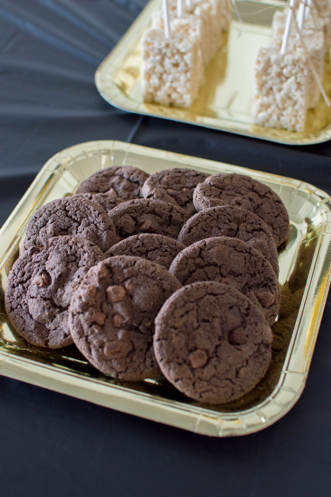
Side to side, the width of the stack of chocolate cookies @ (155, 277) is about 171 millimetres.
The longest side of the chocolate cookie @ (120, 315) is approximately 71 millimetres.
